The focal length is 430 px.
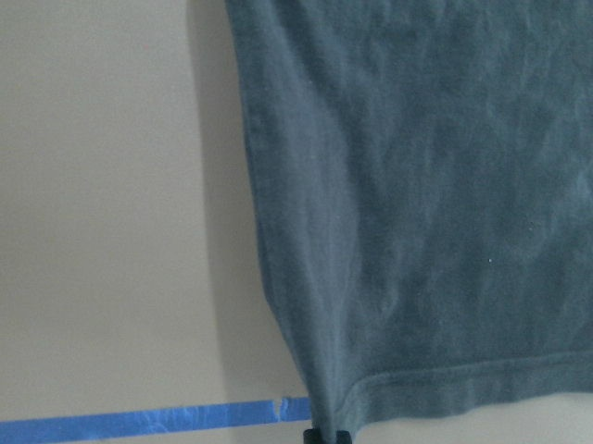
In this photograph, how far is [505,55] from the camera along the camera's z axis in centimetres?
19.2

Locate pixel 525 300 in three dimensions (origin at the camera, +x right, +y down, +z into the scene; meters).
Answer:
(0.109, 0.036, 0.205)

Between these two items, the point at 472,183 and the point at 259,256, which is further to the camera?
the point at 472,183

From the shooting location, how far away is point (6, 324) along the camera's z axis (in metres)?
0.154

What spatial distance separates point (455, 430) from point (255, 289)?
0.120m

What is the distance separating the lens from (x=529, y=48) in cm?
19.4

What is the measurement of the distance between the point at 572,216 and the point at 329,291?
0.128m

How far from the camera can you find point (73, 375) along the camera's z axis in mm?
160

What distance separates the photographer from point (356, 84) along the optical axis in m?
0.176

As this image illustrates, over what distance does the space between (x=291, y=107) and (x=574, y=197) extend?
5.69 inches

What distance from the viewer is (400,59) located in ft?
0.596

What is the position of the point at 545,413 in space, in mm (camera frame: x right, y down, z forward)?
(124, 95, 215)

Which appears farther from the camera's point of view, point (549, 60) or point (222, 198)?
point (549, 60)

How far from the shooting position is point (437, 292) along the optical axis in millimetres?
194

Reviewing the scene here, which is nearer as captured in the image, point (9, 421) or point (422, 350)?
point (9, 421)

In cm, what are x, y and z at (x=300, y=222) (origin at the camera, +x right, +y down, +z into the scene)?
(0.1, -0.1, 16.2)

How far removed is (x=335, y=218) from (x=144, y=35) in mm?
99

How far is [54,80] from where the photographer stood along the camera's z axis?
0.151 meters

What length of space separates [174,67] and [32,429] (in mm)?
144

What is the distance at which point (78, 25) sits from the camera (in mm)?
151

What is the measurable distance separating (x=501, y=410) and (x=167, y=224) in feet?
0.590
